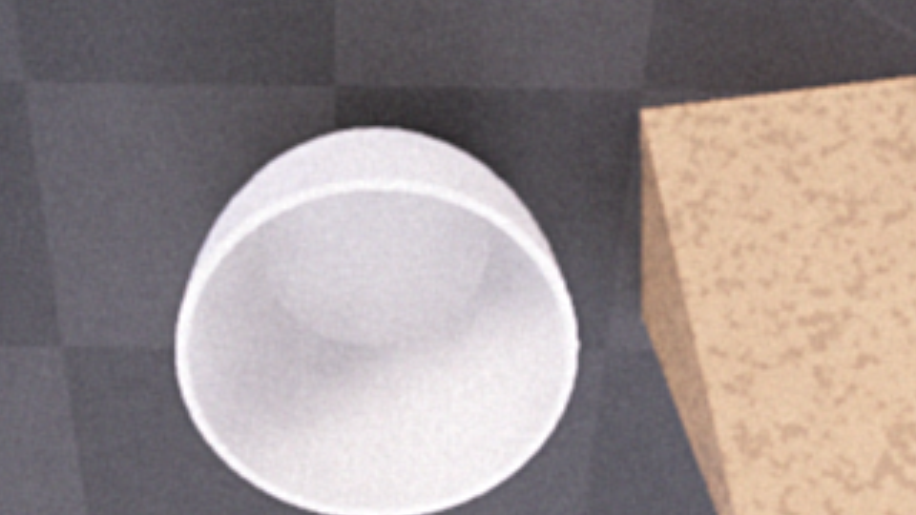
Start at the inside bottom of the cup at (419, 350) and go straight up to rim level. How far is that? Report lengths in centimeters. 3.5 cm
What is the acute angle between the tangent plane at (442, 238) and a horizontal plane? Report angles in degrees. 0°
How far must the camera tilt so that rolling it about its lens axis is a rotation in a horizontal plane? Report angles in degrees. 28°
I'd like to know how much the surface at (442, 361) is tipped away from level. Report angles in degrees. 65°
